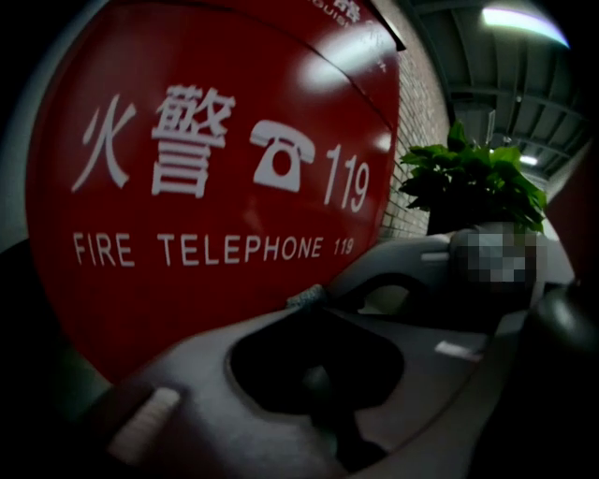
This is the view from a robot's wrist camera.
range to the spot at pixel 335,112: 4 inches
range to the spot at pixel 423,151: 14 inches
range to the spot at pixel 251,226: 3 inches
